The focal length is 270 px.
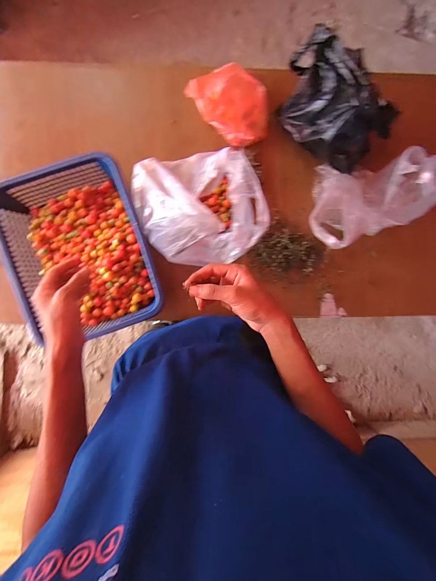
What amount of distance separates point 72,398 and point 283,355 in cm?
28.9

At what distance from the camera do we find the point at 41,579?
0.497 ft

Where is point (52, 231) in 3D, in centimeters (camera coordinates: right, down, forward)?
(-37.2, -13.3, 61.3)

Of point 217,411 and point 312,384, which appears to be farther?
point 312,384

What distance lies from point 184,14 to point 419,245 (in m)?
1.62

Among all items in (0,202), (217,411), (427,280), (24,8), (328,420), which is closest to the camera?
(217,411)

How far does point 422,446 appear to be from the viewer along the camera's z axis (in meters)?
1.17

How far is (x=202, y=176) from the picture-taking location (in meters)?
0.48

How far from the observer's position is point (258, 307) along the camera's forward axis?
0.36 metres

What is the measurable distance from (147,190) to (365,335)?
54.46 inches

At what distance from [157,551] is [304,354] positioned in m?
0.26

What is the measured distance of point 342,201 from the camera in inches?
20.45

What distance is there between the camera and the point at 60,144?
2.126 ft

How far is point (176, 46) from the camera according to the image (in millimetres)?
1474

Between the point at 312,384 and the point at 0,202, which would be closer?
the point at 312,384

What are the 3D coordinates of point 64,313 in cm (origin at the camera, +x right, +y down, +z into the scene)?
(-20.5, 3.1, 36.5)

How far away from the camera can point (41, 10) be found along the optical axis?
1.35m

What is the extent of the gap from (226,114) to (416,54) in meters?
1.57

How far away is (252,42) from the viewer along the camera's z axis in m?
1.50

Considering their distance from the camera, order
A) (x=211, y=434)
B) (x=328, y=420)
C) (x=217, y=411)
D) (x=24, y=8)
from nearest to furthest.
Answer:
(x=211, y=434)
(x=217, y=411)
(x=328, y=420)
(x=24, y=8)

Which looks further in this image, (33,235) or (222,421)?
(33,235)

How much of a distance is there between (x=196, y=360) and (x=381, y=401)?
1518 millimetres

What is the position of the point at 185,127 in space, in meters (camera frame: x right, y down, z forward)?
(-0.076, -0.384, 0.645)
